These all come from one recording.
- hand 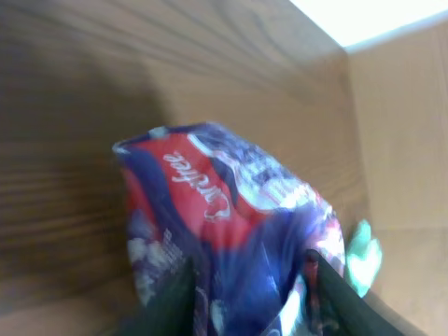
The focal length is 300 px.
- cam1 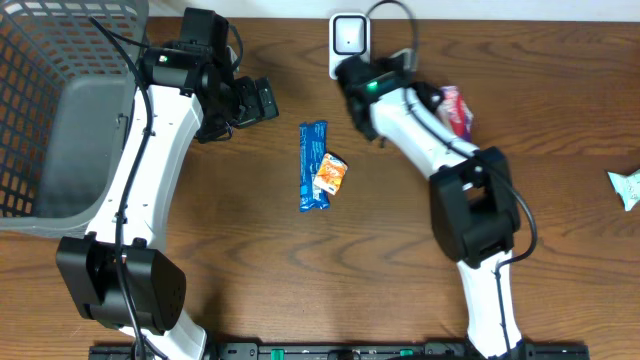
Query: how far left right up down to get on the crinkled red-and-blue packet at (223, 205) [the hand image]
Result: left: 8 millimeters; up: 19 millimeters
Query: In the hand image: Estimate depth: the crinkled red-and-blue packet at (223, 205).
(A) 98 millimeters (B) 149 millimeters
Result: A
